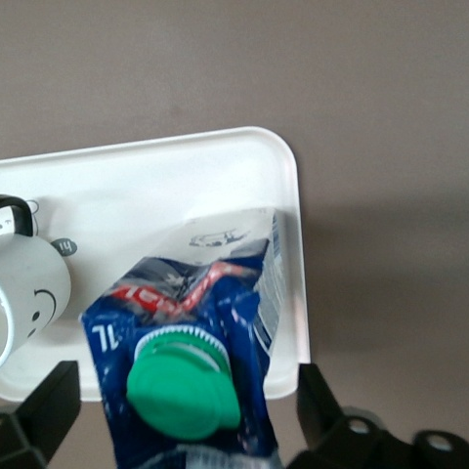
My fingers vs the tray located at <103, 202>: how far apart, left to right, in millimetres?

left: 82 millimeters

In its own camera frame, must the tool tip rise or drop to point straight at the tray located at <103, 202>?

up

What distance is the green cap located at <181, 390> from the robot's fingertips, in millimetres?

56 millimeters

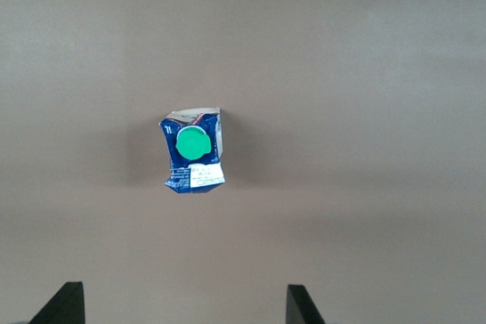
In its own camera frame, must the tool tip rise or drop to point straight at the green cap located at <194, 143>?

up

